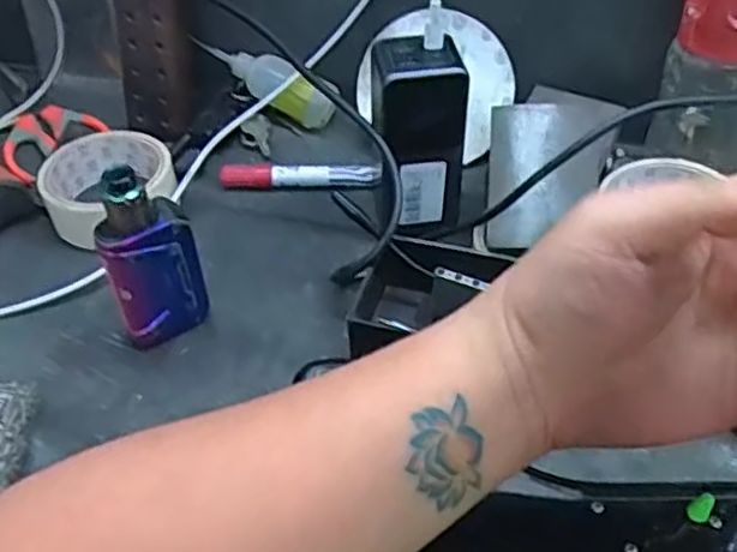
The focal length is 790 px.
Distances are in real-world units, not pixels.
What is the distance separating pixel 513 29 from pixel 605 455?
1.048ft

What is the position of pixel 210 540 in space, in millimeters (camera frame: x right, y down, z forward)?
(-51, 86, 255)

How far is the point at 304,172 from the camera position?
1.957 ft

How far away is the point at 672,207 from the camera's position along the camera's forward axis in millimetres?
256

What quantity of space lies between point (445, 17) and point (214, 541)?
45.7 centimetres

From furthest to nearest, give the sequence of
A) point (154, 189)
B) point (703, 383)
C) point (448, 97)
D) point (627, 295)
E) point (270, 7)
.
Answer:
1. point (270, 7)
2. point (154, 189)
3. point (448, 97)
4. point (703, 383)
5. point (627, 295)

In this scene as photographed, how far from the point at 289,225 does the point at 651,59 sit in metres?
0.284

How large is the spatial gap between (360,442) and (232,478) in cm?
4.5

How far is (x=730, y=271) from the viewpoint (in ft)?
0.944

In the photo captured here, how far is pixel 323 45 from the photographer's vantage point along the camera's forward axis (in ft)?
2.028

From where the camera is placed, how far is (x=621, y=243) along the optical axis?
10.30 inches

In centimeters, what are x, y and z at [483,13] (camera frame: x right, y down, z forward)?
(8.4, -19.2, 57.8)

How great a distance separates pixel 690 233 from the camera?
0.845 feet

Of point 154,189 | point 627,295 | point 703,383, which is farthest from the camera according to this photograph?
point 154,189

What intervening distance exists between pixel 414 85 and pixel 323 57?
16.8 centimetres

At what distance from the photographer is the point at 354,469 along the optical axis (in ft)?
0.891

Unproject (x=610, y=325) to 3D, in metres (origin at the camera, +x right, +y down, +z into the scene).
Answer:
(0.085, 0.017, 0.276)

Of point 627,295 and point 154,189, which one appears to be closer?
point 627,295

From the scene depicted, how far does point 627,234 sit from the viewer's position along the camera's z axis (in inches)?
10.27

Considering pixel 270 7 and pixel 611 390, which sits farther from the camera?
pixel 270 7

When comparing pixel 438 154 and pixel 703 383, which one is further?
pixel 438 154

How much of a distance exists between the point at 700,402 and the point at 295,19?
45.2cm

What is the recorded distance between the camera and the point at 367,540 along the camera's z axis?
281 millimetres
